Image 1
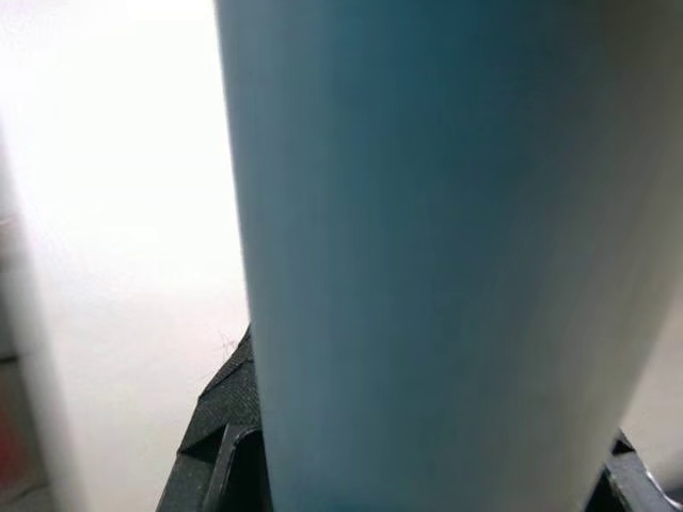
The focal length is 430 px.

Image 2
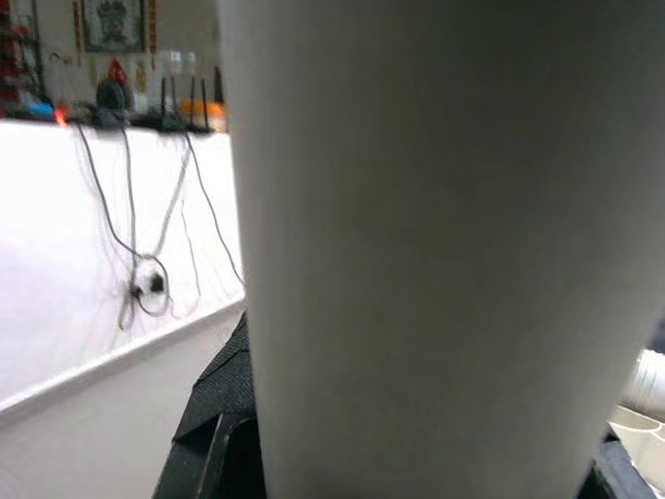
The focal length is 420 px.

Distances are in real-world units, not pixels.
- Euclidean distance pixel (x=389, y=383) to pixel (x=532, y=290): 2.2 centimeters
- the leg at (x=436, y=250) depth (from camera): 5.1 centimeters
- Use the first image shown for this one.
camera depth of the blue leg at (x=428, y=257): 4.7 centimeters
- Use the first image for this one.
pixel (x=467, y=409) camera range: 5.3 centimeters
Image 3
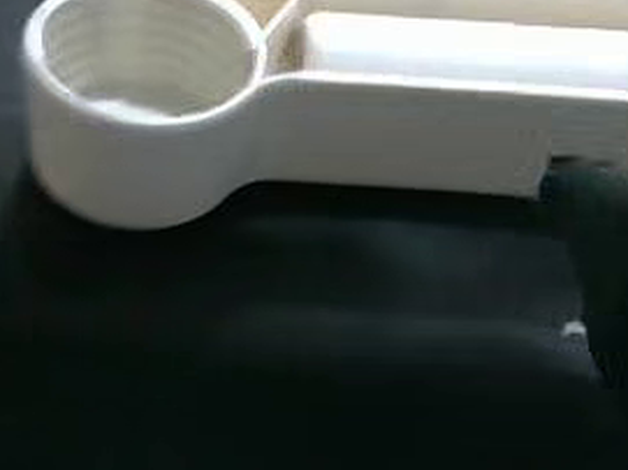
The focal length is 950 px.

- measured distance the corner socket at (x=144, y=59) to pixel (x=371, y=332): 6.7 centimeters
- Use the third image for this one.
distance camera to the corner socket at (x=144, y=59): 17.9 centimeters
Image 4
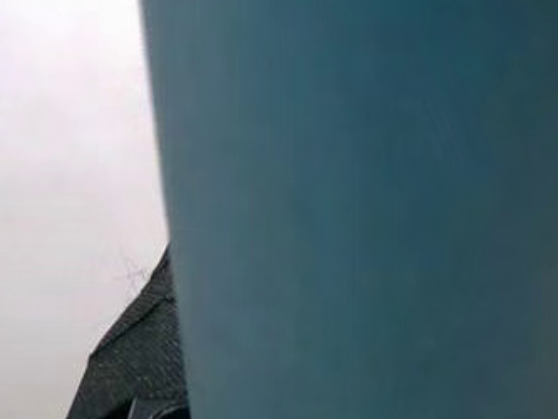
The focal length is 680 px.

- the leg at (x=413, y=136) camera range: 5.0 centimeters
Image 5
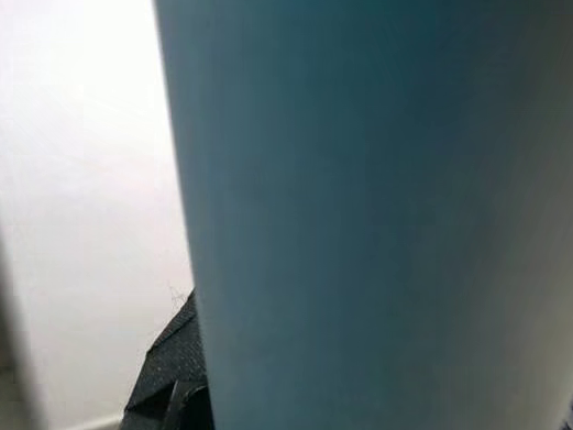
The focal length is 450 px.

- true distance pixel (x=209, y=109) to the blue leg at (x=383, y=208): 2.6 centimeters
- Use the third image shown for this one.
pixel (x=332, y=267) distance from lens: 17.9 centimeters
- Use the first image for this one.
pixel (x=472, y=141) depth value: 4.4 centimeters
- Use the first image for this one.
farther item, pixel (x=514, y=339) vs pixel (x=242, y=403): pixel (x=242, y=403)
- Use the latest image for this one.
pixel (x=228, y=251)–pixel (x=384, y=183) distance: 2.4 centimeters
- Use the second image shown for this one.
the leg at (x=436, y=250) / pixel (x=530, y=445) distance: 3.4 centimeters
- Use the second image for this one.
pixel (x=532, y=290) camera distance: 5.1 centimeters
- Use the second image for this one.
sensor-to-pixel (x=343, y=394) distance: 6.1 centimeters
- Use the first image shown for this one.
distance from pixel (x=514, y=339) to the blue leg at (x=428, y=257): 1.4 centimeters
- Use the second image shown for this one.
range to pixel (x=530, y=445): 6.1 centimeters
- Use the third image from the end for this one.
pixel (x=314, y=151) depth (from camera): 17.9 centimeters
